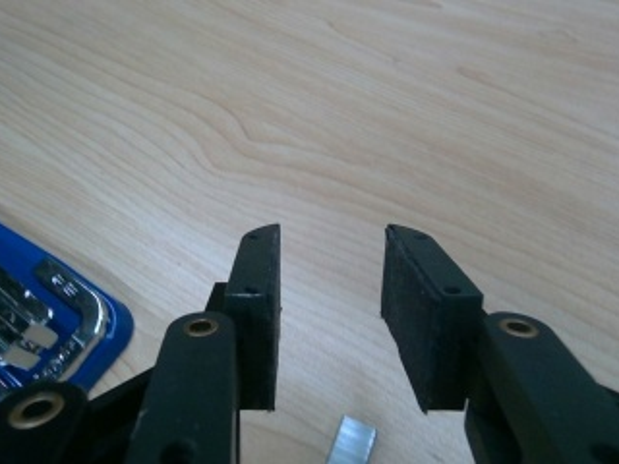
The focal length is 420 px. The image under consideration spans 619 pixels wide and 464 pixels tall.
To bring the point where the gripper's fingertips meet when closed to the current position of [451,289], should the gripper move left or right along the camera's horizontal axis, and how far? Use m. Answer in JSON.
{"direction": "right", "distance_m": 0.020}

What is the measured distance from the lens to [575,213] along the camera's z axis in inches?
7.52

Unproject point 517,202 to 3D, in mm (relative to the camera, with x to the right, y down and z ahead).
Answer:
(96, -14, 196)

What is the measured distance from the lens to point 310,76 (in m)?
0.251

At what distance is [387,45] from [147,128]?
15.4 cm

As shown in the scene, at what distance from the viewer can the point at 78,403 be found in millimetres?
56

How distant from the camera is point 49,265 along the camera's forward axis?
0.572 ft

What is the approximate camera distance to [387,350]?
0.164 metres

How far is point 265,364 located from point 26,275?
147mm

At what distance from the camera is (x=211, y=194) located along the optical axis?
0.210m

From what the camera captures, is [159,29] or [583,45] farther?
[159,29]

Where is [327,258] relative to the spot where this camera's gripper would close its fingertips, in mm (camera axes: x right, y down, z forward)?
(3, 5, 74)

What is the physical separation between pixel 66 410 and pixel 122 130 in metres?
0.214

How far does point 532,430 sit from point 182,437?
0.042 metres

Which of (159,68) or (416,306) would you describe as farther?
(159,68)

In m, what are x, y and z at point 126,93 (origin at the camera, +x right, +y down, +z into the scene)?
(-0.113, -0.085, 0.255)

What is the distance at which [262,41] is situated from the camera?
272mm

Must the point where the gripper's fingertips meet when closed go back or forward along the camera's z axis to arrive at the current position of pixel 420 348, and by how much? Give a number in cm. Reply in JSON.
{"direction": "back", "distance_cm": 3.4}

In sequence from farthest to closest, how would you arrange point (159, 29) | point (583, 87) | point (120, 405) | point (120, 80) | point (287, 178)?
point (159, 29) → point (120, 80) → point (583, 87) → point (287, 178) → point (120, 405)

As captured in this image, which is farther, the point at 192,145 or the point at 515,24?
the point at 515,24

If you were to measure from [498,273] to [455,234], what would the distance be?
24 millimetres

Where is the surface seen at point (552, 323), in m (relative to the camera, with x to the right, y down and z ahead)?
(0.094, 0.036, 0.166)

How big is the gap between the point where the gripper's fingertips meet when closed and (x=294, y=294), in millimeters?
70

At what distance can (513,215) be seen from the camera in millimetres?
192

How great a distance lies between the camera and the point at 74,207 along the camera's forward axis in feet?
0.692

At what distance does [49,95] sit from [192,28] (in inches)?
4.07

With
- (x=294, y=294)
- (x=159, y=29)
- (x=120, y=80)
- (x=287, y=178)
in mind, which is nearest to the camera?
(x=294, y=294)
